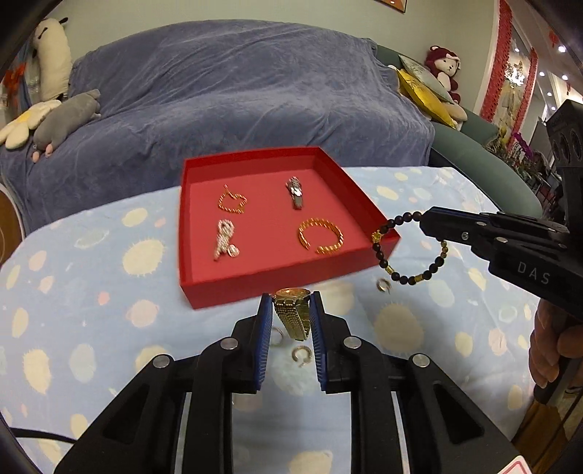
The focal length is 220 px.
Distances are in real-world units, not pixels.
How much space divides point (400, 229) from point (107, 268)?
43.6 cm

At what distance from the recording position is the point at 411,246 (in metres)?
0.310

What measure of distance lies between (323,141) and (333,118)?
0.378ft

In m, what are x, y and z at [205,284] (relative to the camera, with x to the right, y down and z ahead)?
(-0.076, 0.034, 0.184)

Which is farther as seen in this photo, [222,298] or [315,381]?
[222,298]

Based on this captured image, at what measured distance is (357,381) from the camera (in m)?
0.062

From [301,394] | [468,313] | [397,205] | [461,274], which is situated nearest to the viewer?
[301,394]

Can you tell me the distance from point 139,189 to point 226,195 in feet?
2.000

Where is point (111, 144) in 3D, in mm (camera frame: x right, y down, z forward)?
(-656, -362, 556)

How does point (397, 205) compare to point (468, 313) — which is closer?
point (468, 313)

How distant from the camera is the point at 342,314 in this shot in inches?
8.99

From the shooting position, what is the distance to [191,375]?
6.5 centimetres

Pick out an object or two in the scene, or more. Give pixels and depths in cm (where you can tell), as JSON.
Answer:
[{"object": "tablecloth", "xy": [91, 292]}, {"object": "blanket", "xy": [237, 95], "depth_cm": 81.4}, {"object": "tray", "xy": [275, 285]}, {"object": "bracelet", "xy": [408, 252]}, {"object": "watch", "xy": [292, 314], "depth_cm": 12.4}]

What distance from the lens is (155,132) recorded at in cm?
61.3

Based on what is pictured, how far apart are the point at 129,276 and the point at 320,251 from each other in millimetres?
244

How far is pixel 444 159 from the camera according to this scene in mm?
962

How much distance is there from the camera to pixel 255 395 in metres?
0.163

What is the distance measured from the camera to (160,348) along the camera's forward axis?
176 mm
